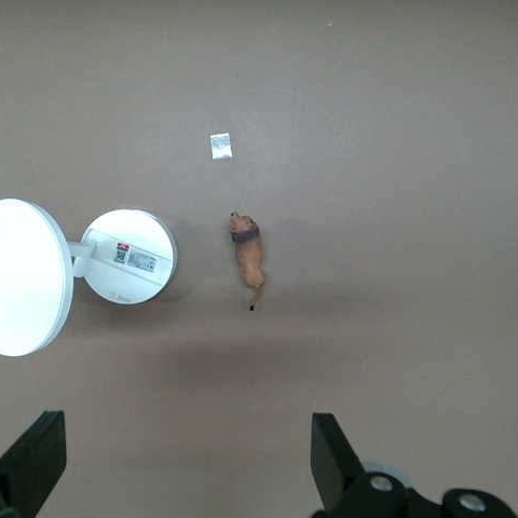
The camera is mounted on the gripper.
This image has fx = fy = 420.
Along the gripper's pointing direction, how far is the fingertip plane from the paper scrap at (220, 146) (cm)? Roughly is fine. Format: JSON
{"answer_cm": 38}
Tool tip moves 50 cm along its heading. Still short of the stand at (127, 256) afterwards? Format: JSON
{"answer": false}
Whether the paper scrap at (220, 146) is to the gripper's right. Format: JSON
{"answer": true}
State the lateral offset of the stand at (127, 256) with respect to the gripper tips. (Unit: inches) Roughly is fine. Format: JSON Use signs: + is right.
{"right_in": -4}
